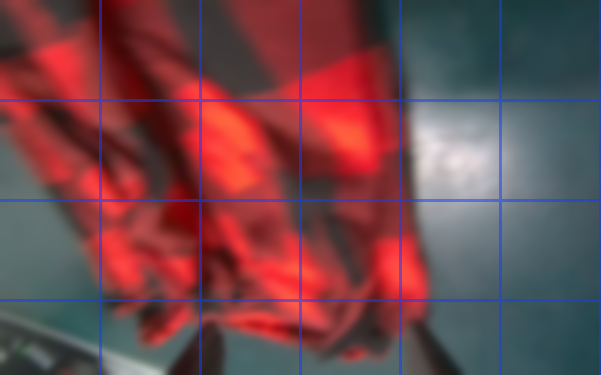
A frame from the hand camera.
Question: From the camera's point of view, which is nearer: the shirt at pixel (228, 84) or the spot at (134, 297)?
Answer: It's the shirt at pixel (228, 84).

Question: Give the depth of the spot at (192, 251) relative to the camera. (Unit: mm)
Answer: I'd say 203 millimetres.

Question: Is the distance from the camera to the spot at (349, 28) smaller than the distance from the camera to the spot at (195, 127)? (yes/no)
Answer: yes

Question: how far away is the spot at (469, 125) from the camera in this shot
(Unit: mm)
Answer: The camera is 125 millimetres from the spot at (469, 125).

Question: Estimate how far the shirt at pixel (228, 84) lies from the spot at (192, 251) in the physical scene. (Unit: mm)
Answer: About 102 millimetres apart.

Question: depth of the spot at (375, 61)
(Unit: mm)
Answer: Around 121 millimetres.

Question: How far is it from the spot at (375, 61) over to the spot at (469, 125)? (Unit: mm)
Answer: I'd say 40 millimetres.

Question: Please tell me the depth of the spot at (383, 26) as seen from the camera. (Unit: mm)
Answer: About 116 millimetres from the camera.

